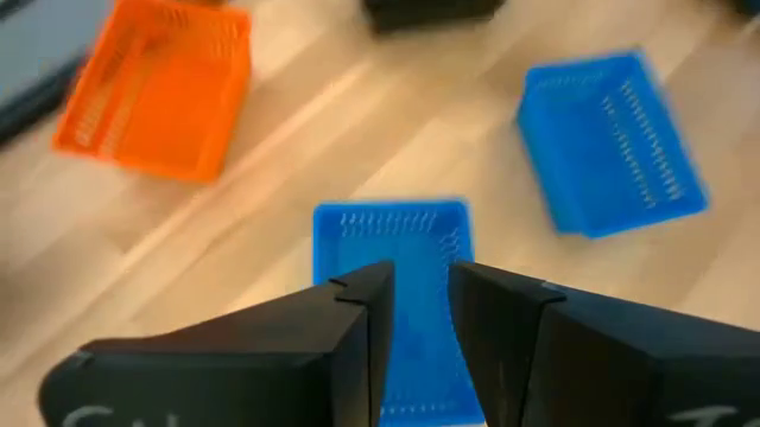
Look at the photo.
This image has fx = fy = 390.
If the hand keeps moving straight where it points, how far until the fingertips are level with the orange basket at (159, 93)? 27.9 centimeters
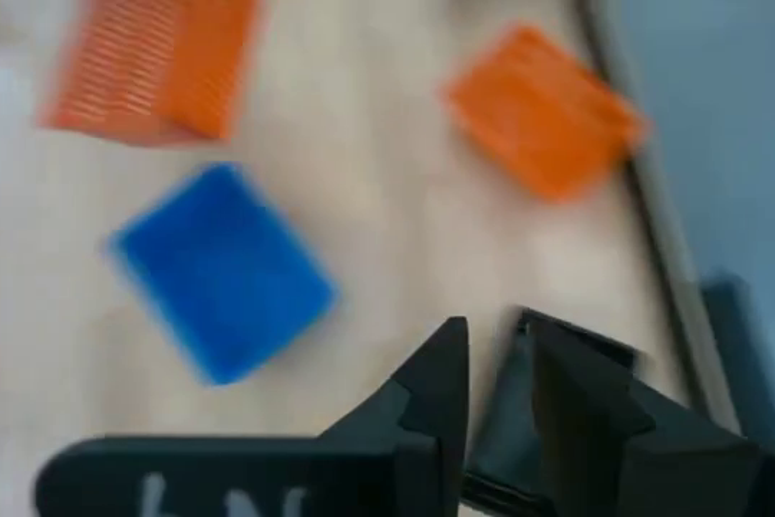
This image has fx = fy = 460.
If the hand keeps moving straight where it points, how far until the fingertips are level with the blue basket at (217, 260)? 30.8 centimeters
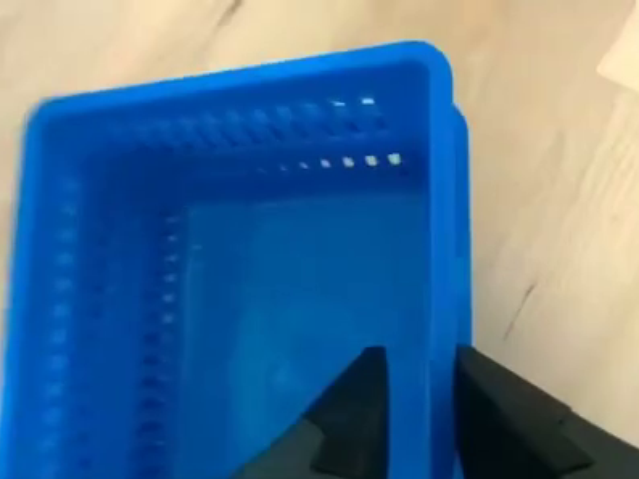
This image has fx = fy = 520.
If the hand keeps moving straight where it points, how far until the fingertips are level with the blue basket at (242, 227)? 8.8 centimeters
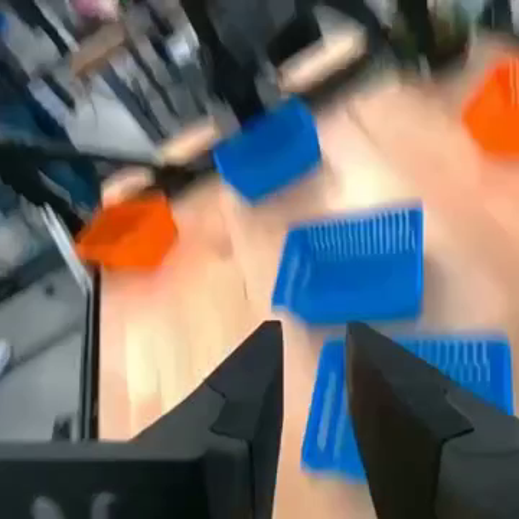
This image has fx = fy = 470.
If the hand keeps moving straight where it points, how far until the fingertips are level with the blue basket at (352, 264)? 40.4 centimeters
